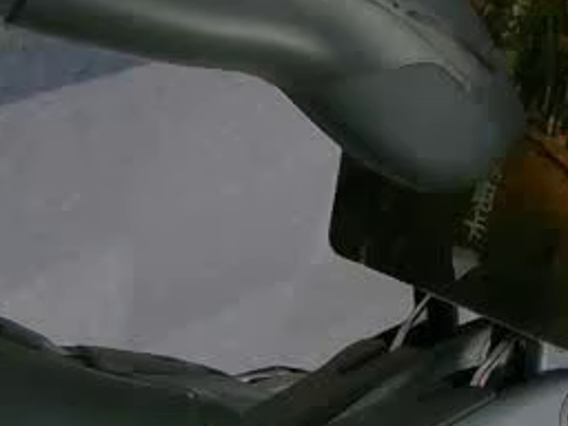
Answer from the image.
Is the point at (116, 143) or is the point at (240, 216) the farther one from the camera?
The point at (240, 216).
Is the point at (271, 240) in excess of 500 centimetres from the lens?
Nope.
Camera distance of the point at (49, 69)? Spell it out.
One hundred sixty-five centimetres.
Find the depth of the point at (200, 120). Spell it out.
One hundred ninety-nine centimetres.
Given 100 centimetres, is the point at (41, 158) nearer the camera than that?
Nope.
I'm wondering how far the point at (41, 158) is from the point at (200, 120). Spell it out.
Thirty-two centimetres.
